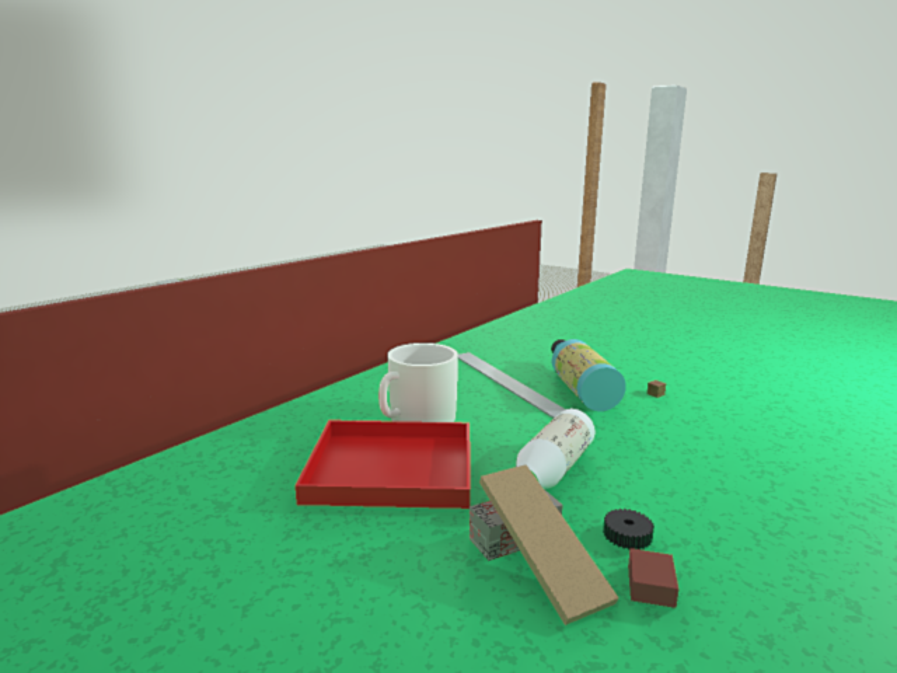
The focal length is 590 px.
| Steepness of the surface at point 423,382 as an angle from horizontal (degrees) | 90 |
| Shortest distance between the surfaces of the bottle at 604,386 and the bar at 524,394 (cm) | 2.2 |
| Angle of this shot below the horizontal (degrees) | 17 |
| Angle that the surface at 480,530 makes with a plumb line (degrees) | 1 |
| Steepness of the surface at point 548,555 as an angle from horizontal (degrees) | 21 |
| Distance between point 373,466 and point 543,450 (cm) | 18.8 |
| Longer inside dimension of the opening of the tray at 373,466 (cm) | 16.5 |
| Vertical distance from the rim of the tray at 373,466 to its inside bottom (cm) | 1.9 |
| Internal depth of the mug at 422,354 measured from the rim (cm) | 8.1 |
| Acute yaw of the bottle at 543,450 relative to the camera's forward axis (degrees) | 32 |
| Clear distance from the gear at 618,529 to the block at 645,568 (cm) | 2.3 |
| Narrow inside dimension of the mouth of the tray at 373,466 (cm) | 14.2 |
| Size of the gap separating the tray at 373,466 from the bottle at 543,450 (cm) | 3.5 |
